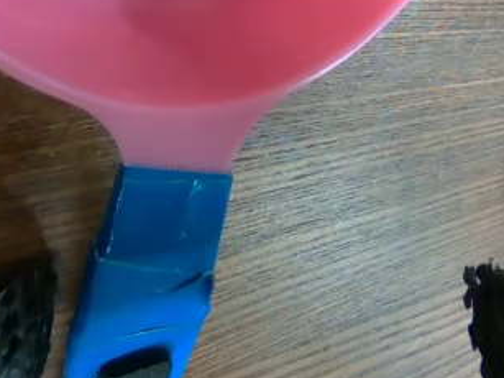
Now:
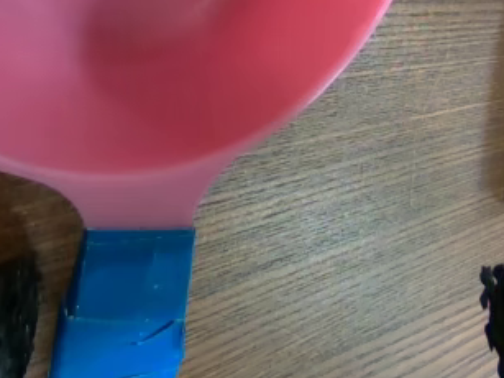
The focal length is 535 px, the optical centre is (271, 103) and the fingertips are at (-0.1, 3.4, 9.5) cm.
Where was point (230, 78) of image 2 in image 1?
[275, 18]
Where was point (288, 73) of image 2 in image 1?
[336, 14]
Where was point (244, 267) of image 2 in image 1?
[270, 228]
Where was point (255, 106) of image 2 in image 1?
[302, 47]
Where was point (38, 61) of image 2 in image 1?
out of view
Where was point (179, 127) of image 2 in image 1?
[221, 65]
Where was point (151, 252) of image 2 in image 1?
[187, 195]
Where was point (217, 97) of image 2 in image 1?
[261, 37]
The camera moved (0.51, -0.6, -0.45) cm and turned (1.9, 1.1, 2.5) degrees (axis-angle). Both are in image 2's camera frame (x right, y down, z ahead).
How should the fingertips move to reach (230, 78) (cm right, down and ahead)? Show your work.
Same point in image 1: (275, 18)
Lens distortion: small
Without the rotation = (275, 18) rotated by (-1.9, -1.1, -2.5) degrees = (261, 36)
Parallax in y = 36 - 78 = -42 px
Pixels from centre = 36 - 103 = -67 px
Depth = (focal length * move down - pixels from centre * move ahead) / parallax = (535 * (-0.6) - (-67) * (-0.45)) / (-42) = (-321 - 30.15) / (-42) = -351.15 / (-42) = 8.4 cm
Right of the camera = (x - centre x) * depth / focal length = (230 - 271) * 8.4 / 535 = -0.6 cm
Down from the camera = (y - centre y) * depth / focal length = (78 - 103) * 8.4 / 535 = -0.4 cm
From the fingertips = (right, down, depth) - fingertips = (-0.6, -0.4, 8.4) - (-0.1, 3.4, 9.5) = (-0.5, -3.8, -1.1) cm
Between the fingers? no
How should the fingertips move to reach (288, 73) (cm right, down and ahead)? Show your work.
Same point in image 1: (336, 14)
Lens distortion: small
Without the rotation = (336, 14) rotated by (-1.9, -1.1, -2.5) degrees = (322, 30)
Parallax in y = 30 - 73 = -43 px
Pixels from centre = 30 - 103 = -73 px
Depth = (focal length * move down - pixels from centre * move ahead) / parallax = (535 * (-0.6) - (-73) * (-0.45)) / (-43) = (-321 - 32.85) / (-43) = -353.85 / (-43) = 8.2 cm
Right of the camera = (x - centre x) * depth / focal length = (288 - 271) * 8.2 / 535 = 0.3 cm
Down from the camera = (y - centre y) * depth / focal length = (73 - 103) * 8.2 / 535 = -0.5 cm
From the fingertips = (right, down, depth) - fingertips = (0.3, -0.5, 8.2) - (-0.1, 3.4, 9.5) = (0.4, -3.9, -1.3) cm
Between the fingers? no
